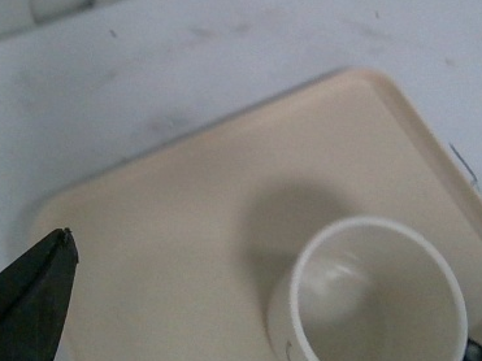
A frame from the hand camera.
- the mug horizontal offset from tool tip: right by 8.0 cm
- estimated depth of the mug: 33.3 cm
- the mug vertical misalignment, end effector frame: down by 20.3 cm
